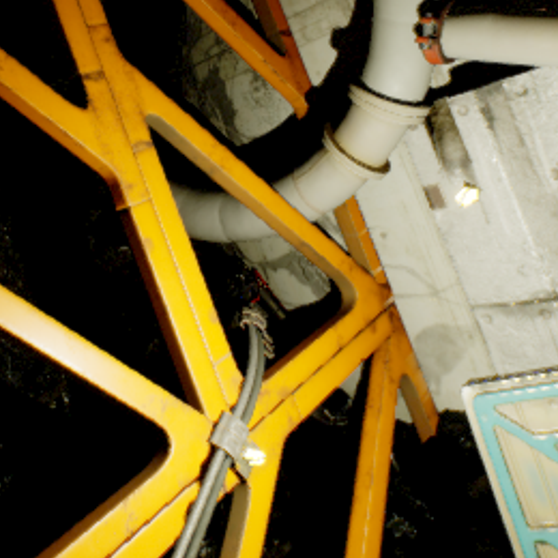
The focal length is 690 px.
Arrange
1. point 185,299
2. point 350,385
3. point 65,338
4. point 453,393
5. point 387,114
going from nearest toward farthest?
point 65,338
point 185,299
point 387,114
point 453,393
point 350,385

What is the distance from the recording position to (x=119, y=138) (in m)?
4.42

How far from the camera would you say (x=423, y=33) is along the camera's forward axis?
478cm

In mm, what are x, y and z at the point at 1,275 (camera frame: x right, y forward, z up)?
(-2268, 5412, 17)

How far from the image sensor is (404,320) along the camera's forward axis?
676 centimetres

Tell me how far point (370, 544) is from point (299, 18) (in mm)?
4246

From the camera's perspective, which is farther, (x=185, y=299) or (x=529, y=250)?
(x=529, y=250)

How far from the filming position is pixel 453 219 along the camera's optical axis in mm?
5610

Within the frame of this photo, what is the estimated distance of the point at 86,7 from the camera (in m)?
4.31

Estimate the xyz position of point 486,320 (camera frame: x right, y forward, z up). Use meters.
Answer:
(1.50, 5.82, -0.24)

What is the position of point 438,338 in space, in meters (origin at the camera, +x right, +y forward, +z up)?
(1.31, 6.63, -0.43)

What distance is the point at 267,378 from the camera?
17.3 feet

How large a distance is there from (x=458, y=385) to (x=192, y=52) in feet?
13.0

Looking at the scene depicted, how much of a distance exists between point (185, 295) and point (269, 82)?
231cm

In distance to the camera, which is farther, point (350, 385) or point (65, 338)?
point (350, 385)

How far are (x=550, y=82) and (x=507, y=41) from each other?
48 cm

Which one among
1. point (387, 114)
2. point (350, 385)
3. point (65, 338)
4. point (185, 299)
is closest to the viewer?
point (65, 338)

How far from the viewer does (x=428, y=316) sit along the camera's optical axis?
660 centimetres

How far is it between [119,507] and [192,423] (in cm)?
71

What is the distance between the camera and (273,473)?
5.16m

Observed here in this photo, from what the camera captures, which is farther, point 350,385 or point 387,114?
point 350,385

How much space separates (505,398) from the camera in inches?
215

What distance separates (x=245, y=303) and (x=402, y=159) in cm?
183
